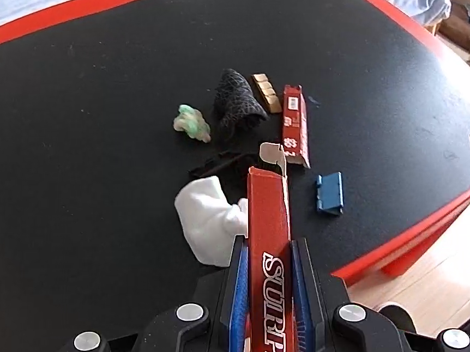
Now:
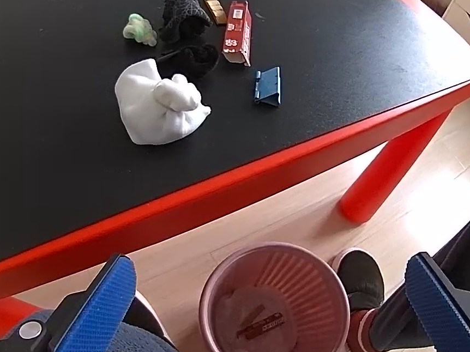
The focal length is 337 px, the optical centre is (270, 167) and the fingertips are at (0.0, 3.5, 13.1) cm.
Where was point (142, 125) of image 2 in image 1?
[209, 250]
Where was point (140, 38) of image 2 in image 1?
[193, 134]
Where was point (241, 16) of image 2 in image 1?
[297, 107]
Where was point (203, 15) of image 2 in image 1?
[259, 110]
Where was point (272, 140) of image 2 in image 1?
[336, 254]
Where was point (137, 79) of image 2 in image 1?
[201, 200]
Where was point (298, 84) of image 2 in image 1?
[356, 184]
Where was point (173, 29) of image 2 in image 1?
[229, 127]
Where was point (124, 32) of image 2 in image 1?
[174, 125]
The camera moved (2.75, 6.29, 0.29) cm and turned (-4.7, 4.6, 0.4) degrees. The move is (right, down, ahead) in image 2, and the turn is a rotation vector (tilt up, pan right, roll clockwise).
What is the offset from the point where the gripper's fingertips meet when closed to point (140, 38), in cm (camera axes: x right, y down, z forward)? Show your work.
Match in image 1: (193, 134)
Lens distortion: too large to triangulate
Estimated depth: about 26.2 cm
Right of the camera: about -11.4 cm
Down from the camera: about -11.2 cm
Offset = (right, down, depth) - fingertips = (-11.4, -11.2, 26.2) - (0.0, 3.5, 13.1) = (-11.4, -14.7, 13.1) cm
Between the fingers? no
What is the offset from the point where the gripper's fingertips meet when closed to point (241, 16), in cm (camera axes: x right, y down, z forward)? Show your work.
Match in image 1: (297, 107)
Lens distortion: too large to triangulate
Estimated depth: about 29.7 cm
Right of the camera: about -2.8 cm
Down from the camera: about -14.3 cm
Offset = (right, down, depth) - fingertips = (-2.8, -14.3, 29.7) - (0.0, 3.5, 13.1) = (-2.8, -17.8, 16.6) cm
Between the fingers? no
